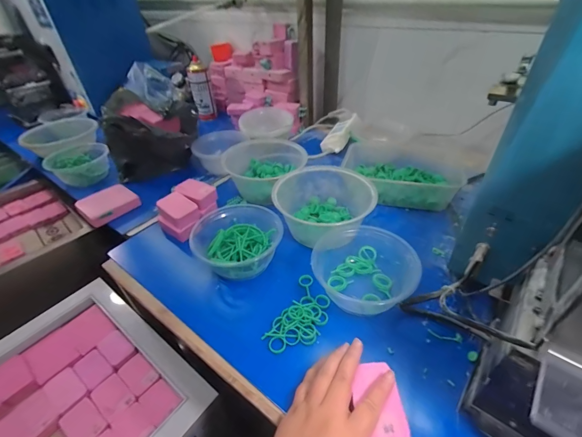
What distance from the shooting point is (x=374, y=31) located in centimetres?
72.5

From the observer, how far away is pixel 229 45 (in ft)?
3.253

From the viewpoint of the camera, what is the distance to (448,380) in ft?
1.052

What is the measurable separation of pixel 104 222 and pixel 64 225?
0.294 meters

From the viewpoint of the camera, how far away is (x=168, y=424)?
1.438ft

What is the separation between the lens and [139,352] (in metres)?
0.542

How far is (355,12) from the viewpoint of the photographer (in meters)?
0.711

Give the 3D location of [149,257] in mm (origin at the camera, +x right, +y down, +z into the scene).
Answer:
(-240, 66, 503)

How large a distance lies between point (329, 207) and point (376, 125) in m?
0.404

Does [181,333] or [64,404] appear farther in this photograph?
[64,404]

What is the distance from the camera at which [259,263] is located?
446 millimetres

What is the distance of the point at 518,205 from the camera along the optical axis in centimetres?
31.7

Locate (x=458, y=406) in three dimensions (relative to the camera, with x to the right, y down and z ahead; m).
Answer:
(0.171, 0.192, 0.302)

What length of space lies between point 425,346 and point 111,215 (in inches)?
22.97

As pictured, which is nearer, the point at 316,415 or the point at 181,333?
the point at 316,415

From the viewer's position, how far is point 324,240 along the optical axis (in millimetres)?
414

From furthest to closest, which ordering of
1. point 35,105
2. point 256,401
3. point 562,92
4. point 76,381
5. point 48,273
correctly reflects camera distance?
1. point 35,105
2. point 48,273
3. point 76,381
4. point 256,401
5. point 562,92

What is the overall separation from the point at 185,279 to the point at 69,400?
26.9 cm

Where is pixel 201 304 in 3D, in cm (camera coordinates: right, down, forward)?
(-14.2, 13.7, 47.2)

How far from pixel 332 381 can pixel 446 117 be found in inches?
27.90

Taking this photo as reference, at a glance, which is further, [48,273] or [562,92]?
[48,273]

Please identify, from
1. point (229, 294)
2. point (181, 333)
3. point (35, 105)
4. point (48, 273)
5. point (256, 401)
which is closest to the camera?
point (256, 401)

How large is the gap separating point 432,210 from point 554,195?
0.849 ft
